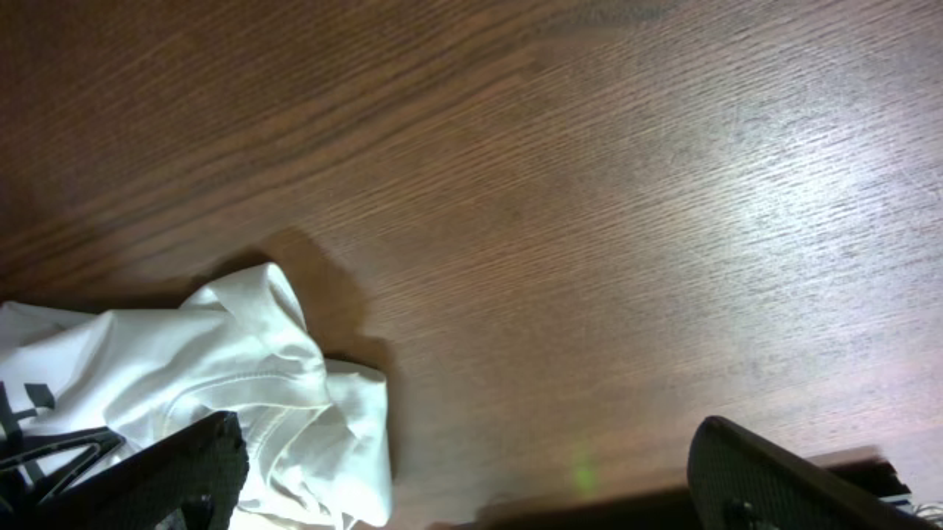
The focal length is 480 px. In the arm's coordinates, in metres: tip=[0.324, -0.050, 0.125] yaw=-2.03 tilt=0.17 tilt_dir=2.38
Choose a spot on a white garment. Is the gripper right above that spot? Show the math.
White garment: pixel (142, 368)
Going straight down, the gripper lands at: (484, 172)
Offset right in the image ≈ -0.184 m
Offset up in the image ≈ -0.109 m
Image right, in the arm's axes = (cos(yaw), sin(yaw)) = (cos(-2.03), sin(-2.03)) = (-0.443, -0.896)
Image up, in the arm's axes = (-sin(yaw), cos(yaw)) = (0.896, -0.443)
Move = offset right · image right + offset up · image up = -0.184 · (-0.443, -0.896) + (-0.109) · (0.896, -0.443) = (-0.016, 0.213) m
Target = tip + move = (0.324, -0.050) + (-0.016, 0.213) = (0.308, 0.163) m
Distance to move = √((-0.016)² + 0.213²) = 0.214 m
Lined up (within 0.02 m)? 0.214 ≥ 0.02, so no
